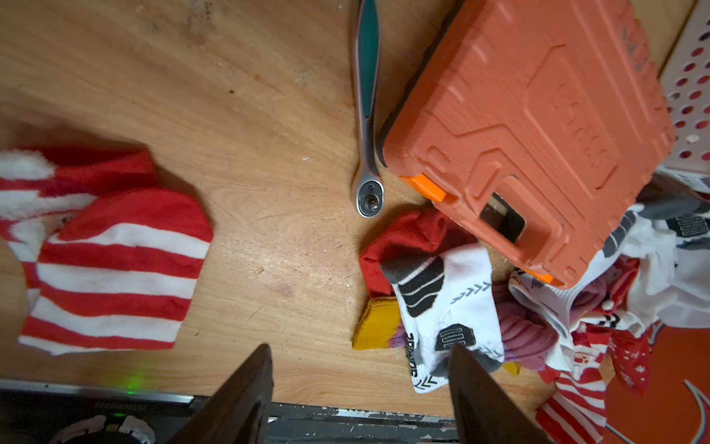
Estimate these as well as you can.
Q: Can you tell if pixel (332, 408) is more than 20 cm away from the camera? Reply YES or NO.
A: YES.
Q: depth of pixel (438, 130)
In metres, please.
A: 0.160 m.
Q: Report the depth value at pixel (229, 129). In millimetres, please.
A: 169 mm.
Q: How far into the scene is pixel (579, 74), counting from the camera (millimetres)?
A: 182 mm.
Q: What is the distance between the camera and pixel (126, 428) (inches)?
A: 7.7 in.
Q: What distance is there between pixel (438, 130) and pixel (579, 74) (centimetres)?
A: 12.2 cm.
